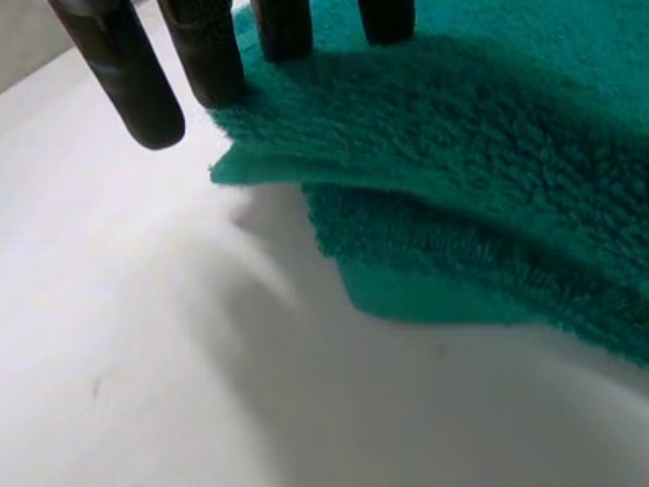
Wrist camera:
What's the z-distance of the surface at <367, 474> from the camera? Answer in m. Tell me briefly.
Roughly 0.128 m from the viewpoint.

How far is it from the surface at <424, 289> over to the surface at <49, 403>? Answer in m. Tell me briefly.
Just about 0.123 m.

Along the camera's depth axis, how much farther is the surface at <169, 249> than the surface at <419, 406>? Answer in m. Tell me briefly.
0.104 m, approximately.

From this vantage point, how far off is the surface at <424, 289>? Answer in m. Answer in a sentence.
I'd say 0.154 m.

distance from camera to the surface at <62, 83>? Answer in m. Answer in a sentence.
It's roughly 0.529 m from the lens.

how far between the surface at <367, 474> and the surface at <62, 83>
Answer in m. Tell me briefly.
Best guess: 0.484 m.

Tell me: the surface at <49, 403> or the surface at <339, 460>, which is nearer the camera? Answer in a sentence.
I'd say the surface at <339, 460>.

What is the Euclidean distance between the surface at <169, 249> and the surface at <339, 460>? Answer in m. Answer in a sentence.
It's about 0.129 m.

